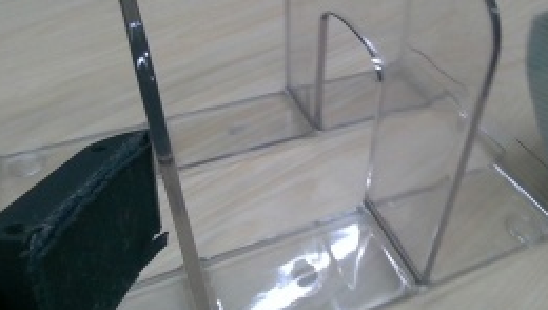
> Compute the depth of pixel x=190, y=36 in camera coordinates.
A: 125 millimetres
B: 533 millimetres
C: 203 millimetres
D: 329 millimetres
D
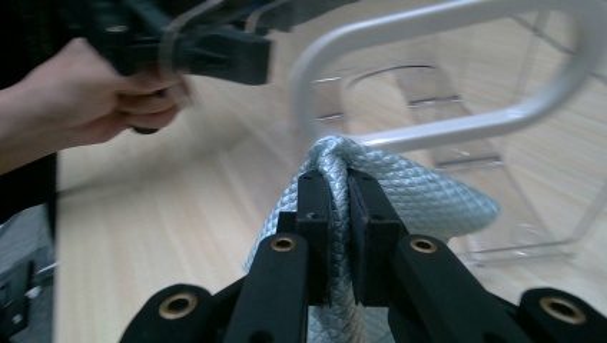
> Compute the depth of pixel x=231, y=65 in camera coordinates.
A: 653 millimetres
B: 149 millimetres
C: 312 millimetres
B
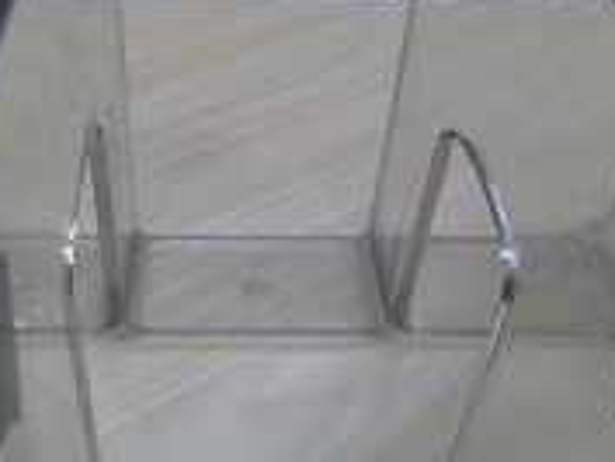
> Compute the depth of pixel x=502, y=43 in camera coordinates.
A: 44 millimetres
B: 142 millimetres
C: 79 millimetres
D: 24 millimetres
B
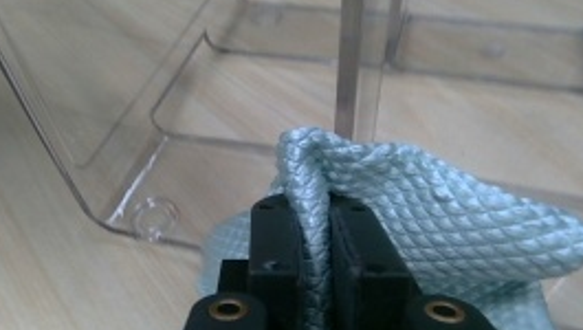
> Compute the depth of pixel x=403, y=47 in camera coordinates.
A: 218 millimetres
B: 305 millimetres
A
